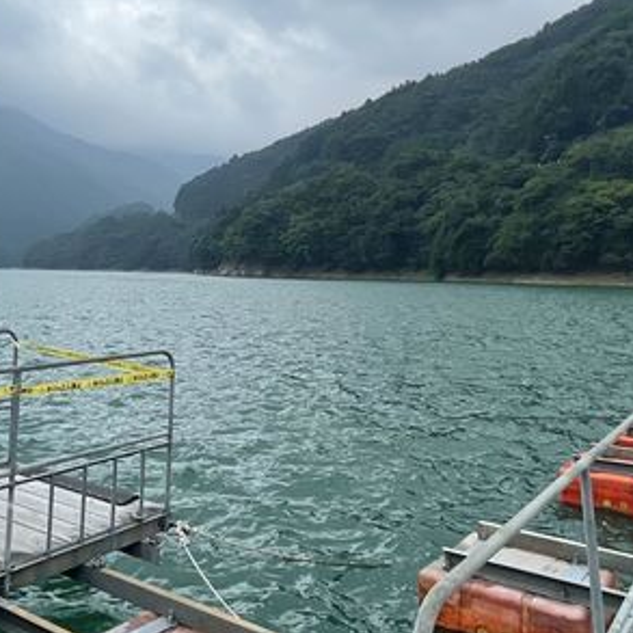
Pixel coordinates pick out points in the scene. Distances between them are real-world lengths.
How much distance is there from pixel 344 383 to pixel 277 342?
13.1 m

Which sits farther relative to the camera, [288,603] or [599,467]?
[599,467]

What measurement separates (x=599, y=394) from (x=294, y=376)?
1007cm

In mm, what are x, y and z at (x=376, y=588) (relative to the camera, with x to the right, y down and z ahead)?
(712, 3544, 11543)

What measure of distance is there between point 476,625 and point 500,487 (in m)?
6.73

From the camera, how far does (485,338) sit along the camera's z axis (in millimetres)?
42029

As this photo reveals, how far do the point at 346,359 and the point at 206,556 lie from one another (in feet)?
73.7

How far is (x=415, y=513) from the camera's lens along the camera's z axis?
581 inches

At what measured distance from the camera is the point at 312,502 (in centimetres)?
1517

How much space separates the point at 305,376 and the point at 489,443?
10.9 metres

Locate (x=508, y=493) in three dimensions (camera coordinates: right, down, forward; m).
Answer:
(3.44, 3.14, 15.98)

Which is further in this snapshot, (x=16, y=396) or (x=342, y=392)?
(x=342, y=392)

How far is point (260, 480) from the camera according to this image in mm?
16364

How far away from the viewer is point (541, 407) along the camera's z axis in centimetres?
2422

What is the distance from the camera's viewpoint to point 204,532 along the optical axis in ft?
42.8

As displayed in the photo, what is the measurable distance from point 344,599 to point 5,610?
4801 millimetres

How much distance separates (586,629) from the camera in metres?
9.37

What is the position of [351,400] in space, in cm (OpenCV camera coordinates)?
(91, 244, 2512)

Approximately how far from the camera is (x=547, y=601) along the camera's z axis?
9775 mm

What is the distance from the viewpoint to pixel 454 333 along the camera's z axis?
4432 cm

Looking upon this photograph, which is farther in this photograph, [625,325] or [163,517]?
[625,325]

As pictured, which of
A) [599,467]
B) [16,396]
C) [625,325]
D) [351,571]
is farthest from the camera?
[625,325]

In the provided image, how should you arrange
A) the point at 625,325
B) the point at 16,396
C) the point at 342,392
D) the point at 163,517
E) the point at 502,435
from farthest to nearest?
the point at 625,325, the point at 342,392, the point at 502,435, the point at 163,517, the point at 16,396
